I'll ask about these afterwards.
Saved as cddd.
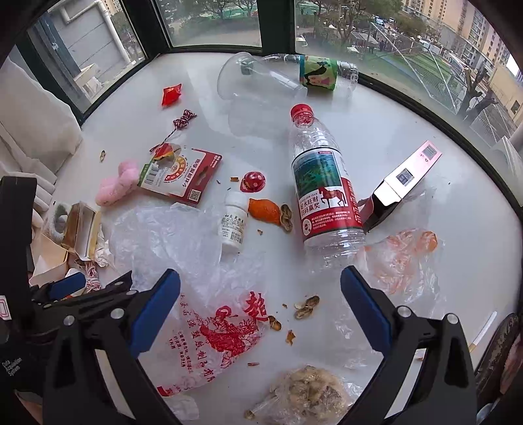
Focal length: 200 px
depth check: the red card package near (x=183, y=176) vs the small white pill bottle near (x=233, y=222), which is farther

the red card package

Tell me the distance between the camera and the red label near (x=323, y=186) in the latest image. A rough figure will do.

7 inches

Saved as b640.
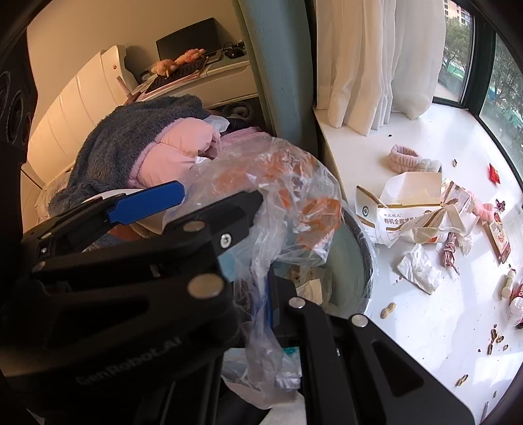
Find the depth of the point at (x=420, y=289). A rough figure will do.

9 inches

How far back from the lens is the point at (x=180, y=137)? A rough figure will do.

13 inches

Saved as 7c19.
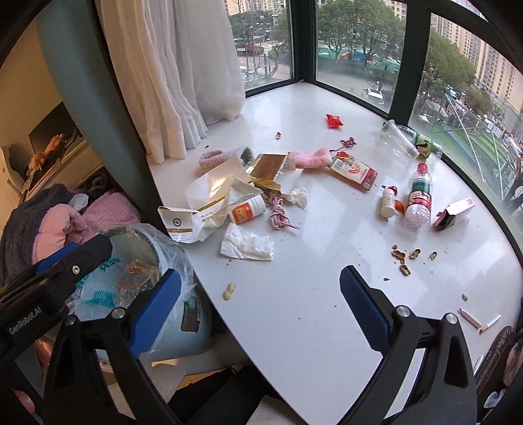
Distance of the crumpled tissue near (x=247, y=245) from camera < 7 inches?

no

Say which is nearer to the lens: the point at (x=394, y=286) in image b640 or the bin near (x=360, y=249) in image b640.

the bin near (x=360, y=249) in image b640

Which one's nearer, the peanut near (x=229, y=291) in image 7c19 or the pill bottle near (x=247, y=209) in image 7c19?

the peanut

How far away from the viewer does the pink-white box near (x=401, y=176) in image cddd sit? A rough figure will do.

7 inches

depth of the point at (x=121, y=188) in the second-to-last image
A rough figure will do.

13 inches

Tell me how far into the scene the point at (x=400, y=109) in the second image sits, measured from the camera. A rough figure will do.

17 inches

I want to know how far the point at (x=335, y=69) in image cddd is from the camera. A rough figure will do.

10 inches

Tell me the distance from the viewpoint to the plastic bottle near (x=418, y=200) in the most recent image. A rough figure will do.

12 inches

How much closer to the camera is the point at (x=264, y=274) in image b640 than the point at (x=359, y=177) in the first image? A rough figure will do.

6 inches

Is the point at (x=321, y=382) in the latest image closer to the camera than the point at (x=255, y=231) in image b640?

no

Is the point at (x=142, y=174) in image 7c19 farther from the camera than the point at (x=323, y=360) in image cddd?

yes

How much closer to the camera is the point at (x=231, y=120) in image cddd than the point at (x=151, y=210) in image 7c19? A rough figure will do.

15 inches

